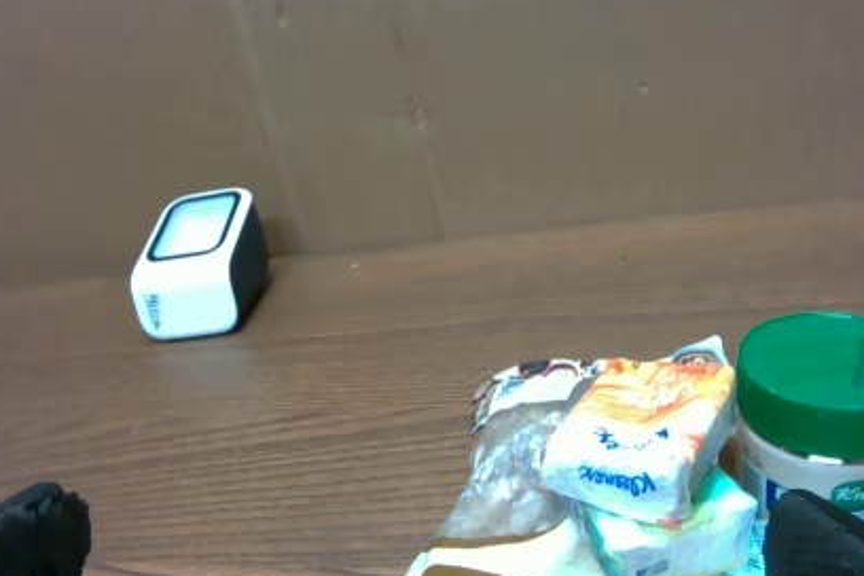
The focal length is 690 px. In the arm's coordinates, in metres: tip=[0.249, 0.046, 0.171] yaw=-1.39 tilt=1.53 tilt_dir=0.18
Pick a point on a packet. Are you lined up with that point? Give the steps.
Packet: pixel (644, 430)
Where the gripper would land if lowered straight down: below the picture
Gap right in the picture ≈ 0.053 m
Gap up in the picture ≈ 0.115 m
Picture right, in the arm's axes = (cos(yaw), sin(yaw)) = (cos(-1.39), sin(-1.39)) = (0.180, -0.984)
Picture up, in the arm's axes = (-sin(yaw), cos(yaw)) = (0.984, 0.180)
Move = gap right * picture right + gap up * picture up = 0.053 * (0.180, -0.984) + 0.115 * (0.984, 0.180) = (0.123, -0.031) m
Target = tip + move = (0.249, 0.046) + (0.123, -0.031) = (0.372, 0.015) m
Distance to move = sqrt(0.123^2 + (-0.031)^2) = 0.127 m
Lined up (within 0.02 m)? 0.127 >= 0.02, so no
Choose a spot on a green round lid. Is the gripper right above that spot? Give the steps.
Green round lid: pixel (833, 369)
Where the gripper would land if lowered straight down: below the picture
Gap right in the picture ≈ 0.130 m
Gap up in the picture ≈ 0.142 m
Picture right, in the arm's axes = (cos(yaw), sin(yaw)) = (cos(-1.39), sin(-1.39)) = (0.180, -0.984)
Picture up, in the arm's axes = (-sin(yaw), cos(yaw)) = (0.984, 0.180)
Move = gap right * picture right + gap up * picture up = 0.130 * (0.180, -0.984) + 0.142 * (0.984, 0.180) = (0.163, -0.102) m
Target = tip + move = (0.249, 0.046) + (0.163, -0.102) = (0.412, -0.056) m
Distance to move = sqrt(0.163^2 + (-0.102)^2) = 0.192 m
Lined up (within 0.02 m)? 0.192 >= 0.02, so no
